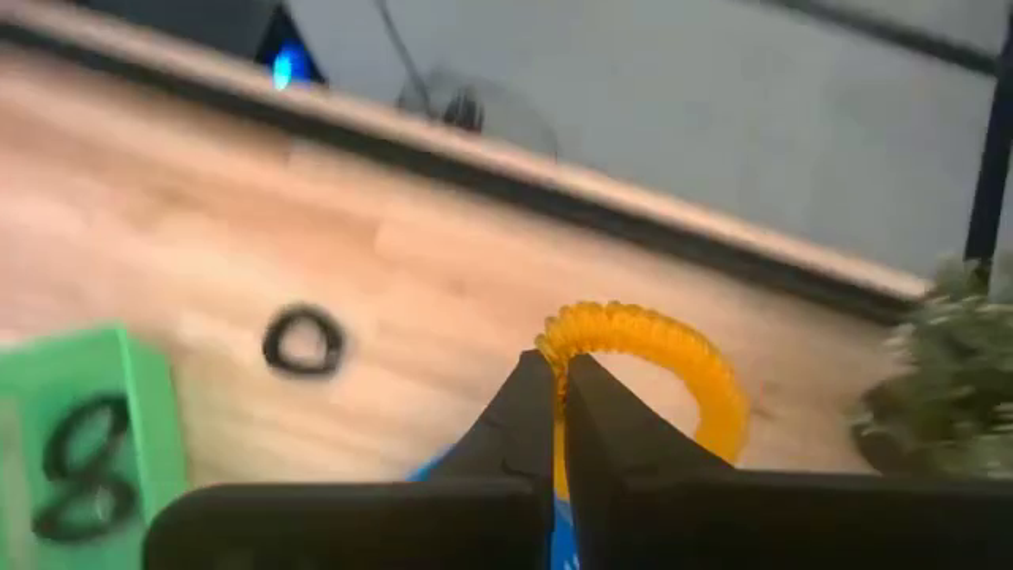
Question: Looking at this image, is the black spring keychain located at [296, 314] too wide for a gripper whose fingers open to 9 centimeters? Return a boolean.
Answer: False

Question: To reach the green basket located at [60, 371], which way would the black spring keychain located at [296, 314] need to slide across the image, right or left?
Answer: Left

